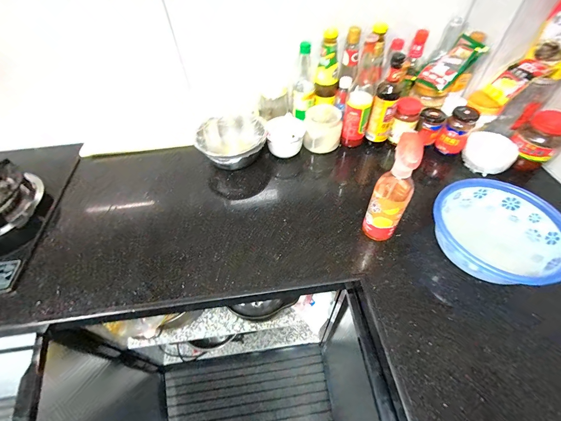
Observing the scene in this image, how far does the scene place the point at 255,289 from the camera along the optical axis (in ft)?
1.763

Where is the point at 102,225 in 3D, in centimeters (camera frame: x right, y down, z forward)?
(-43.2, 3.7, 64.9)

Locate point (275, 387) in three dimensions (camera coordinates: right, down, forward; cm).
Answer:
(-2.1, 70.8, 107.5)

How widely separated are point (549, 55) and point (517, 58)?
0.185ft

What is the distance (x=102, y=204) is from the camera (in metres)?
0.695

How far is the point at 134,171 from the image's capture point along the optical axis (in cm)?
76.7

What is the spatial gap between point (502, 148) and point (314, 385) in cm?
102.9

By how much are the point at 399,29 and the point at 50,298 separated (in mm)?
1075

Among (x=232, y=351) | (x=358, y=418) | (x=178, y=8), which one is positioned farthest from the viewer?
(x=232, y=351)

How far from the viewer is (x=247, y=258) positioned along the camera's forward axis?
586 mm

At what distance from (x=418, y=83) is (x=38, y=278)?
41.09 inches

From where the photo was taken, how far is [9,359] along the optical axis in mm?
1086

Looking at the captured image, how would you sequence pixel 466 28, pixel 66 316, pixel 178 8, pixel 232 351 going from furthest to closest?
pixel 232 351 > pixel 466 28 > pixel 178 8 > pixel 66 316

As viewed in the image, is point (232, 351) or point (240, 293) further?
point (232, 351)

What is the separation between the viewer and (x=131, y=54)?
932mm

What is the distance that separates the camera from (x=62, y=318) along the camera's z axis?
522 mm

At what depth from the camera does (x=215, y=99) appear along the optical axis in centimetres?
101.8

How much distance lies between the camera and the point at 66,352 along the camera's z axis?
2.393ft

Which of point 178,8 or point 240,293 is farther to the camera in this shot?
point 178,8

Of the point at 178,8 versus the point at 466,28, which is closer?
the point at 178,8

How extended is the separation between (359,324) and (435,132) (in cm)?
54.8

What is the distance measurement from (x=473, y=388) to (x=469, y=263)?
21.4 centimetres

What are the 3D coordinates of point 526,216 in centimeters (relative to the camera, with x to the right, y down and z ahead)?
(52.1, 1.3, 56.8)
